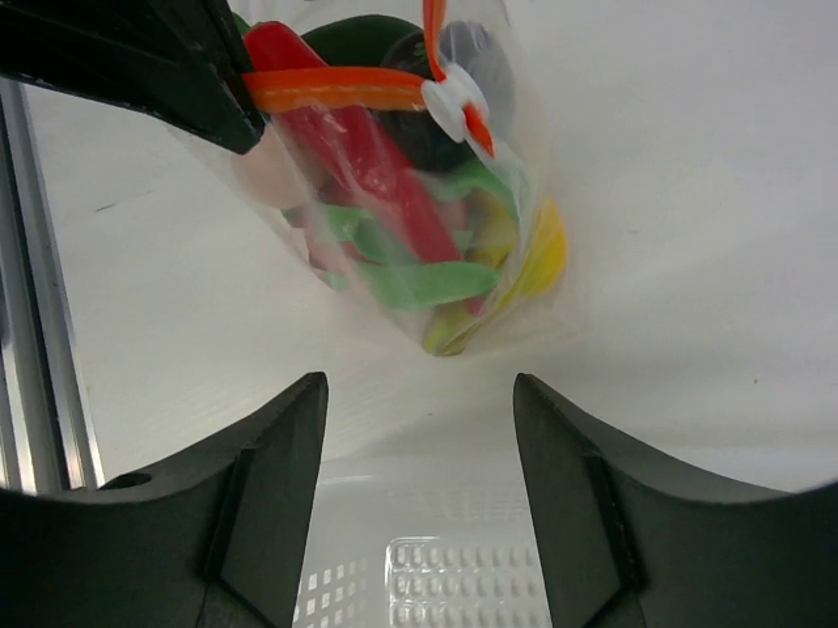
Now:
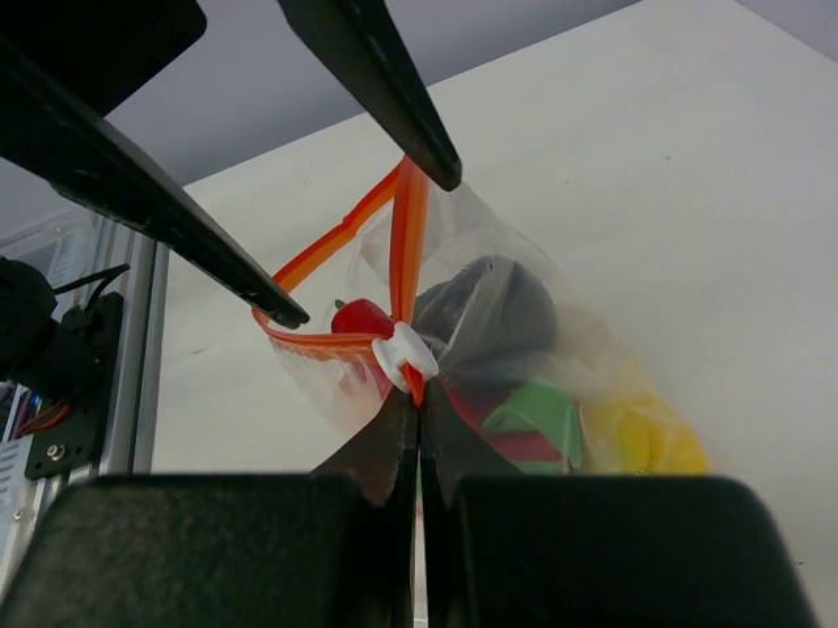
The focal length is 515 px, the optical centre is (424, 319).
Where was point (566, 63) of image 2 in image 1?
out of view
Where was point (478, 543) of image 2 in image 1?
on the gripper
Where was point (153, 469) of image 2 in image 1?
[76, 350]
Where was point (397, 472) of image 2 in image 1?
on the gripper
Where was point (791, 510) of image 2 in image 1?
[751, 341]
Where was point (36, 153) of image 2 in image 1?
moved
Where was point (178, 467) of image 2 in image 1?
[110, 346]
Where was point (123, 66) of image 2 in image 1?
moved
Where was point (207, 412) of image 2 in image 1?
[132, 281]
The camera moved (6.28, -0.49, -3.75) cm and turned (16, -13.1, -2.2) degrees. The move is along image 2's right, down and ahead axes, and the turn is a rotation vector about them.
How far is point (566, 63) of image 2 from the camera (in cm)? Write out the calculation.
Match in image 1: out of view, so can't triangulate
Depth: about 58.5 cm
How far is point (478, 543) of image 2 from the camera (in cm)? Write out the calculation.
Match in image 1: it moves with the camera, so can't triangulate
Depth: about 3.2 cm
